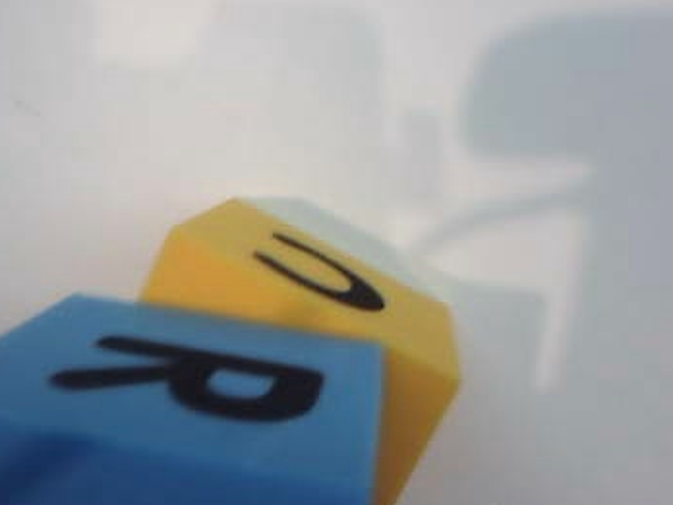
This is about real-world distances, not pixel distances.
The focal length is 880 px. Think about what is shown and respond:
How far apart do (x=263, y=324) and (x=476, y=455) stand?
71 millimetres

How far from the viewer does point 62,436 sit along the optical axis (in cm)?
8.7

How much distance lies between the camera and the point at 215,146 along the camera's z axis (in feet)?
0.589

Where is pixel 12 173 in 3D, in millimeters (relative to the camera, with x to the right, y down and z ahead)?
(-70, -17, 185)

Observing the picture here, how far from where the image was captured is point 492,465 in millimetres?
186

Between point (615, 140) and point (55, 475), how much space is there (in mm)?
125

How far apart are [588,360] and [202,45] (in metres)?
0.099

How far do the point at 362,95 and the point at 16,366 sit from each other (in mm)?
95

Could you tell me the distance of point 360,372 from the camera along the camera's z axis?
11.9 cm

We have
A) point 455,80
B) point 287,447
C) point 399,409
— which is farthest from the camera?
point 455,80

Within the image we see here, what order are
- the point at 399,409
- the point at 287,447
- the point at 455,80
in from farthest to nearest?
the point at 455,80, the point at 399,409, the point at 287,447

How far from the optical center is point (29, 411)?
91 millimetres

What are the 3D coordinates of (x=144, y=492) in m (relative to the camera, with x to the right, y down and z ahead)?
(-0.019, 0.024, 0.087)

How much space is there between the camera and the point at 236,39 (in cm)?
17.5

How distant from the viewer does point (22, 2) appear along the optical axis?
17.8 cm

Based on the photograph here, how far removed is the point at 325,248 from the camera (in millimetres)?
177

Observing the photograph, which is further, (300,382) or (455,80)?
(455,80)

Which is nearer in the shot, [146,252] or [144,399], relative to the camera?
[144,399]

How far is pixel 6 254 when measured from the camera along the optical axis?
0.188m

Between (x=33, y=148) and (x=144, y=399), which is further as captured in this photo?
(x=33, y=148)

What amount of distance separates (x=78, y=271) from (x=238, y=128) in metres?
0.048

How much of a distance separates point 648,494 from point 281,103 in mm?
106

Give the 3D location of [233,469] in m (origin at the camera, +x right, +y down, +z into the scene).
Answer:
(-0.010, 0.021, 0.086)
